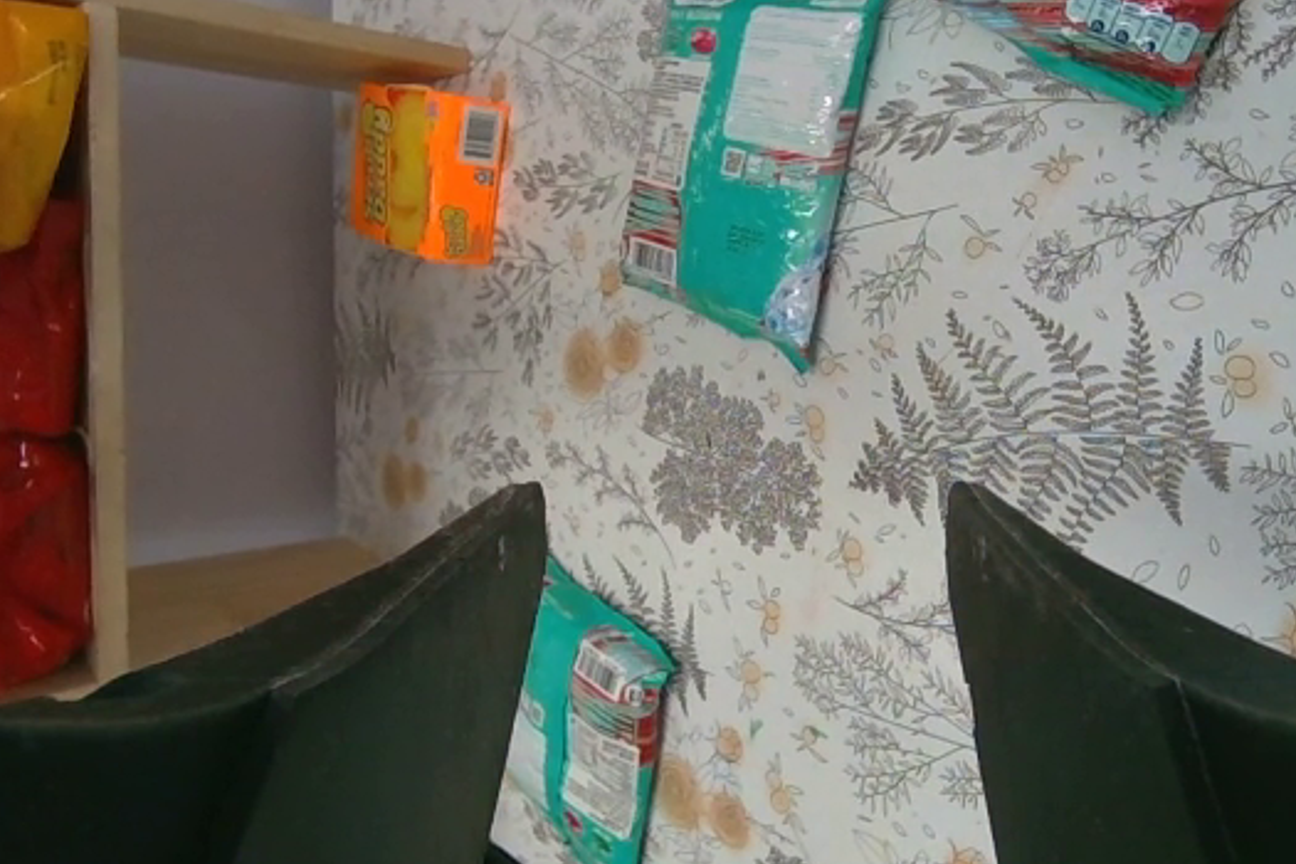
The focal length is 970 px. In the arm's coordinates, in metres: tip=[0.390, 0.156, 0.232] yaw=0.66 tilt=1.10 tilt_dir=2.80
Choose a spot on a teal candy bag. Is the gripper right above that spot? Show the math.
Teal candy bag: at (768, 35)
Going straight down, the gripper lands at: (1257, 430)
Error right in the picture: about -0.189 m
Error up in the picture: about 0.158 m
Picture right, in the arm's axes = (cos(yaw), sin(yaw)) = (cos(0.66), sin(0.66)) = (0.790, 0.613)
Picture up, in the arm's axes = (-sin(yaw), cos(yaw)) = (-0.613, 0.790)
Move = error right * picture right + error up * picture up = -0.189 * (0.790, 0.613) + 0.158 * (-0.613, 0.790) = (-0.246, 0.009) m
Target = tip + move = (0.390, 0.156) + (-0.246, 0.009) = (0.144, 0.165) m
Length of the move = sqrt((-0.246)^2 + 0.009^2) = 0.246 m
Lined up (within 0.02 m)? 0.246 >= 0.02, so no
